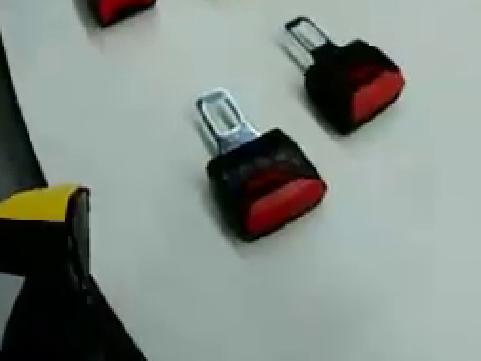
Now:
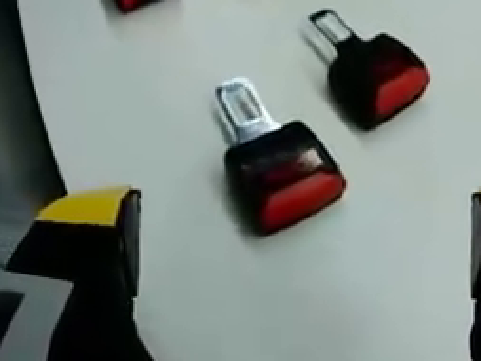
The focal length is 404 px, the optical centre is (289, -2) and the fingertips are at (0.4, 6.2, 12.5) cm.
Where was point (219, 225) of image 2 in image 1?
[206, 231]
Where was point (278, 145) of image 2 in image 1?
[259, 153]
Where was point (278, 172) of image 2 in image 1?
[260, 179]
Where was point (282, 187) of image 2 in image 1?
[265, 193]
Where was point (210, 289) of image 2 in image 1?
[200, 295]
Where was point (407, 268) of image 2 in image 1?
[394, 267]
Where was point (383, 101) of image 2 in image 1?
[359, 106]
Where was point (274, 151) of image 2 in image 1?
[256, 158]
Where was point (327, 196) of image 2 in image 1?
[309, 201]
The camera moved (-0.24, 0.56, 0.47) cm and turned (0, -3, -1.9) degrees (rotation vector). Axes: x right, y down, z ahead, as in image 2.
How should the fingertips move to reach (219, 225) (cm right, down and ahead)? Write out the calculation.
In image 1: (206, 231)
Lens distortion: too large to triangulate
Depth by eye ≈ 18.7 cm
Right of the camera ≈ -3.7 cm
Down from the camera ≈ 11.9 cm
From the fingertips = (right, down, depth) - fingertips = (-3.7, 11.9, 18.7) - (0.4, 6.2, 12.5) = (-4.1, 5.7, 6.2) cm
Is that point where the fingertips would close? no
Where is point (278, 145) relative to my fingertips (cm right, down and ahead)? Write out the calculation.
In image 1: (259, 153)
Lens distortion: small
Without the rotation = (259, 153) rotated by (0, 3, 1.9) degrees = (275, 152)
Disparity in y = 152 - 145 = 7 px, too small to triangulate
Depth by eye ≈ 19.5 cm
Right of the camera ≈ -0.6 cm
Down from the camera ≈ 7.4 cm
From the fingertips = (right, down, depth) - fingertips = (-0.6, 7.4, 19.5) - (0.4, 6.2, 12.5) = (-1.0, 1.2, 7.0) cm
Is that point where the fingertips would close? no
